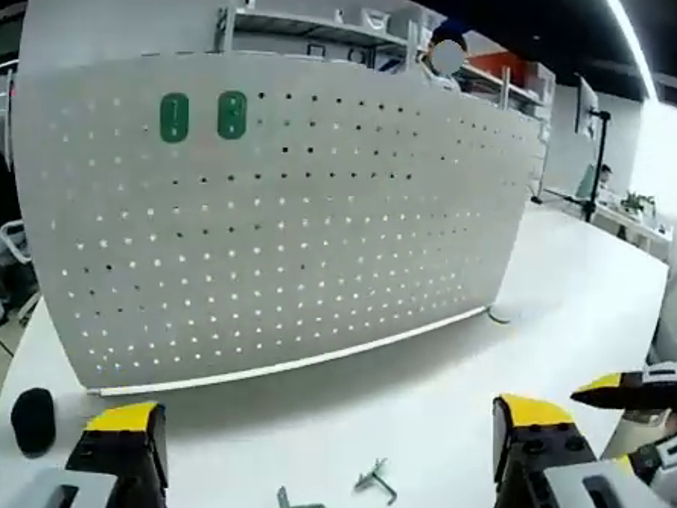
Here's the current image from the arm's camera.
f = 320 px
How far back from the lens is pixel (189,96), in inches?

Looks like 9.1 inches.

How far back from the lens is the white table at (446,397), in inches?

Looks like 15.2 inches.

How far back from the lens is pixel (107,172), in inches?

Looks like 8.8 inches.

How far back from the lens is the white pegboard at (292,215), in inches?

Looks like 12.8 inches.

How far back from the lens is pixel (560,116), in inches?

Looks like 146.6 inches.

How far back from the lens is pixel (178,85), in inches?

Looks like 8.8 inches.

